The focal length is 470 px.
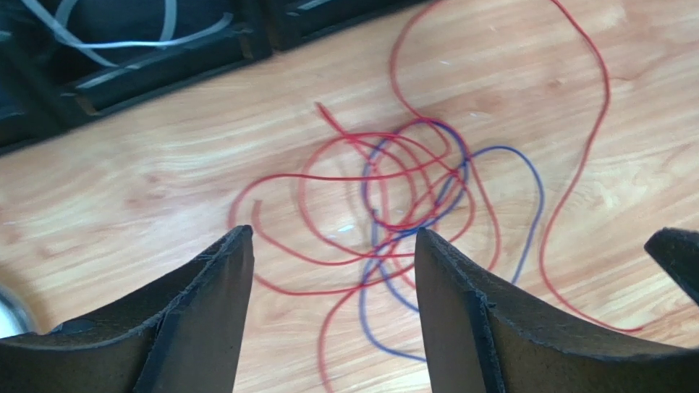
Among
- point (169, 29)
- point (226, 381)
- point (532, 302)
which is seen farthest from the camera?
point (169, 29)

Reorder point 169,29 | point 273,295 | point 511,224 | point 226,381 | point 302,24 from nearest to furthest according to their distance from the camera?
1. point 226,381
2. point 302,24
3. point 169,29
4. point 273,295
5. point 511,224

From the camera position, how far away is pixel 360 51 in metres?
0.30

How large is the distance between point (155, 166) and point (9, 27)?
0.11 meters

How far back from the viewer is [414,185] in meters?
0.32

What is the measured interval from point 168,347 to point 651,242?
187mm

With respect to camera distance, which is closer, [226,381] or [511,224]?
[226,381]

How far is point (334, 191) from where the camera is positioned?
30.7cm

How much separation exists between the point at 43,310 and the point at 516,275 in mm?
309

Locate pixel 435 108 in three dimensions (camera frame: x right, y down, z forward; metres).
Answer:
(0.057, -0.059, 0.314)

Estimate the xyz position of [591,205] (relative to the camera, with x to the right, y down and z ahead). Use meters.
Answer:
(0.173, 0.006, 0.341)

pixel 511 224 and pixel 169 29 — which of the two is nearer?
pixel 169 29

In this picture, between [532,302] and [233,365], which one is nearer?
[532,302]

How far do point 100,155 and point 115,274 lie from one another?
74mm

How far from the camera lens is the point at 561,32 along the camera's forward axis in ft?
1.07

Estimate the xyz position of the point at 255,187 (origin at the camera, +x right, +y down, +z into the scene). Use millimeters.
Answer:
(-60, -6, 297)

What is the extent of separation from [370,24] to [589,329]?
26.2 centimetres

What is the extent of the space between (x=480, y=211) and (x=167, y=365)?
27.9 cm

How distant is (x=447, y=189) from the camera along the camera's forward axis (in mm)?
320

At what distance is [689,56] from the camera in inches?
13.58

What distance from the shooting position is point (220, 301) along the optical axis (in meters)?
0.11

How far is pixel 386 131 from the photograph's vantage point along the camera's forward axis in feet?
1.01

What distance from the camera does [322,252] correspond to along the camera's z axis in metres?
0.31
